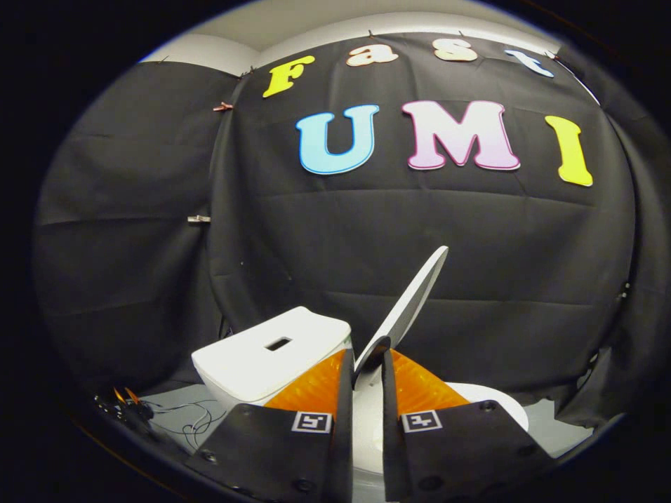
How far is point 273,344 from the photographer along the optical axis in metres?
0.482

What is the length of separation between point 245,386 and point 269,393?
0.153ft

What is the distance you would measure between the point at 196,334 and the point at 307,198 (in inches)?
40.39

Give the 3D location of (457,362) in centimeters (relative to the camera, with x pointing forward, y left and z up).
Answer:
(62.7, -42.2, -46.1)

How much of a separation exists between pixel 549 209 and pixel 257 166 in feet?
3.553

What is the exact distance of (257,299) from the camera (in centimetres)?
104.1

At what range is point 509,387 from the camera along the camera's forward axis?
0.527 metres

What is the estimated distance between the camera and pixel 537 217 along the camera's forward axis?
1.452 feet

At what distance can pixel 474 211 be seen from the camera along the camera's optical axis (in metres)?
0.537

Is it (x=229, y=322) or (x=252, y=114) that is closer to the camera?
(x=252, y=114)

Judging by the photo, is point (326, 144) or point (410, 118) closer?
point (410, 118)

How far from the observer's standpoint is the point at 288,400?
7.9 cm

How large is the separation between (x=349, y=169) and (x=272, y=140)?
1.295 feet

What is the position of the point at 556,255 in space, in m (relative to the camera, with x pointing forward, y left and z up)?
(0.423, -0.648, -0.008)

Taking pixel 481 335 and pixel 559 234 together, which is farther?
pixel 481 335

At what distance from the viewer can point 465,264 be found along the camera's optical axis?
576mm

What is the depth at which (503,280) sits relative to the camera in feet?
1.722
